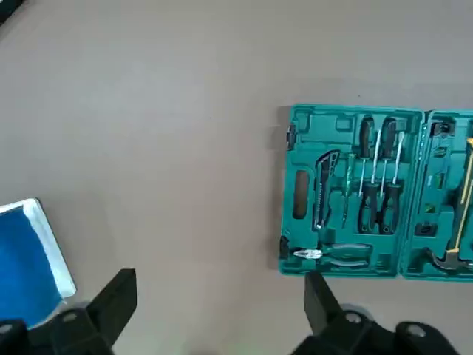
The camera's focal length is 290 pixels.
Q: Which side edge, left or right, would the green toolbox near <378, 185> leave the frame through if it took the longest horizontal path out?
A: left
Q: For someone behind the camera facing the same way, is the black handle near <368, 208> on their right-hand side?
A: yes
